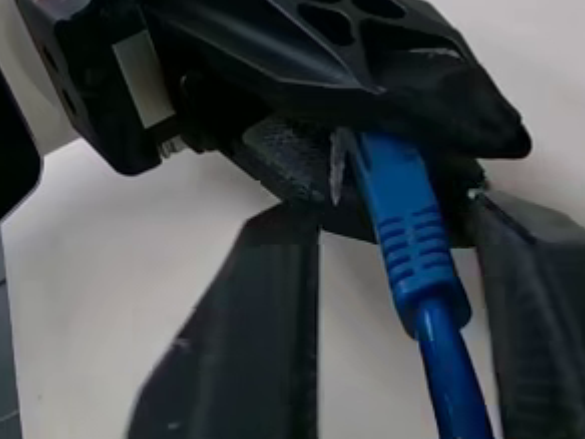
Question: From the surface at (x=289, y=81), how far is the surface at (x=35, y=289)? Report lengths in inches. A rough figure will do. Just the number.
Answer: 9

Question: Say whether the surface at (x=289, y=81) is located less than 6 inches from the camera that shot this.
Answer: yep

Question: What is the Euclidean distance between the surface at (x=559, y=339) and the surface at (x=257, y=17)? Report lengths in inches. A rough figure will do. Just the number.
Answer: 3

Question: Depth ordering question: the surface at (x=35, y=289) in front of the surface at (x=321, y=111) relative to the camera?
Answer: nope

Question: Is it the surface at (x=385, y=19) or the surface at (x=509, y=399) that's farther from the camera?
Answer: surface at (x=385, y=19)

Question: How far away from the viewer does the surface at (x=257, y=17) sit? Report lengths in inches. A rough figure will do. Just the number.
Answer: 5

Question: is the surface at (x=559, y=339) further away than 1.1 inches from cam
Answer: yep

